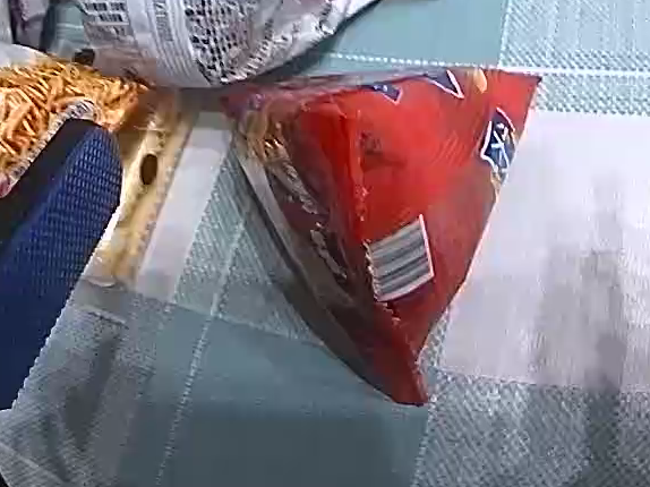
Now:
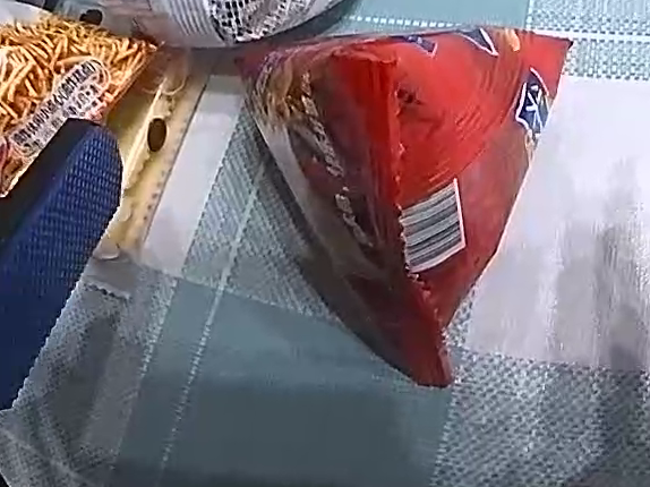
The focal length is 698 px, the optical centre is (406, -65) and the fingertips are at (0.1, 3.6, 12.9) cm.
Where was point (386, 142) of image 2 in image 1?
[350, 187]
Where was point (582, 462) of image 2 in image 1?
[555, 477]
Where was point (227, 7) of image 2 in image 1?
[211, 52]
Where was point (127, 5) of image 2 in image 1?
[117, 49]
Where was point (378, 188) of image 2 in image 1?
[345, 228]
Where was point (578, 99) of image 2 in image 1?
[547, 132]
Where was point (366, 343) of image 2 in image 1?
[348, 366]
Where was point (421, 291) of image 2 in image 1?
[392, 319]
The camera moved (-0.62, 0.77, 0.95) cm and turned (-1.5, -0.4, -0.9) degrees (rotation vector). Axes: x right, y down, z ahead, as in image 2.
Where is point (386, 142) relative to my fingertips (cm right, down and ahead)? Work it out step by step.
In image 1: (350, 187)
Lens distortion: too large to triangulate
Depth ≈ 10.9 cm
Right of the camera = (x − centre x) × depth ÷ focal length = (386 − 406) × 10.9 ÷ 698 = -0.3 cm
Down from the camera = (y − centre y) × depth ÷ focal length = (142 − (-65)) × 10.9 ÷ 698 = 3.2 cm
Offset = (right, down, depth) − fingertips = (-0.3, 3.2, 10.9) − (0.1, 3.6, 12.9) = (-0.4, -0.4, -2.0) cm
Between the fingers? yes
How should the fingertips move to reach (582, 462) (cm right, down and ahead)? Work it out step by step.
In image 1: (555, 477)
Lens distortion: too large to triangulate
Depth ≈ 12.4 cm
Right of the camera ≈ 4.1 cm
Down from the camera ≈ 12.3 cm
Offset = (right, down, depth) − fingertips = (4.1, 12.3, 12.4) − (0.1, 3.6, 12.9) = (4.0, 8.7, -0.5) cm
Between the fingers? no
